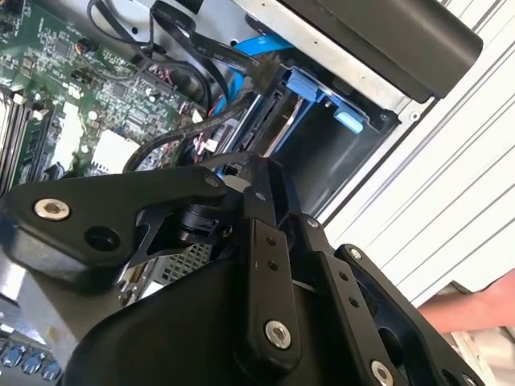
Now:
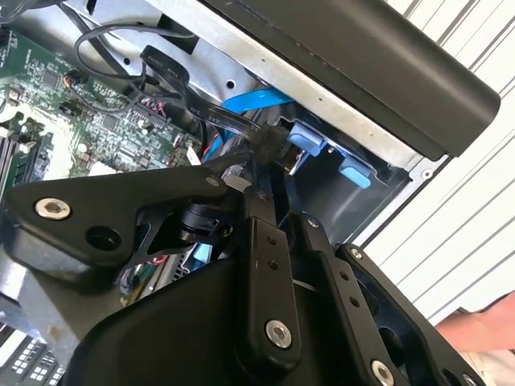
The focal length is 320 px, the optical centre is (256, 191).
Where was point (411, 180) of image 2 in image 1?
[400, 123]
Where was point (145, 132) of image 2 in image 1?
[152, 99]
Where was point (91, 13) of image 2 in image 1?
out of view
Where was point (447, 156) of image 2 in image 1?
[434, 98]
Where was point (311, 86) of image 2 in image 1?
[307, 29]
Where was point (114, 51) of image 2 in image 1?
[122, 20]
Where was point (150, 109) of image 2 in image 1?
[157, 77]
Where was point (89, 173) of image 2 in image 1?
[99, 142]
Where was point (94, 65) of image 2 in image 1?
[104, 34]
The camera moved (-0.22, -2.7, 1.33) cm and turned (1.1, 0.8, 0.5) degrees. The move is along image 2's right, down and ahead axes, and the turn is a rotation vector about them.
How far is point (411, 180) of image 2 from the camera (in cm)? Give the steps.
In image 1: (400, 123)
Lens distortion: small
With the camera's turn undone = (400, 123) rotated by (-1.1, -0.8, -0.5) degrees = (394, 129)
Parallax in y = 129 - 180 = -51 px
Pixels from centre = 129 - 191 = -62 px
Depth = (focal length × move down - pixels from centre × move ahead) / parallax = (320 × (-2.7) - (-62) × 1.33) / (-51) = (-864 - (-82.46)) / (-51) = -781.54 / (-51) = 15.3 cm
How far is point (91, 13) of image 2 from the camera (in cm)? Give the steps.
In image 1: out of view, so can't triangulate
Depth by eye ≈ 18.7 cm
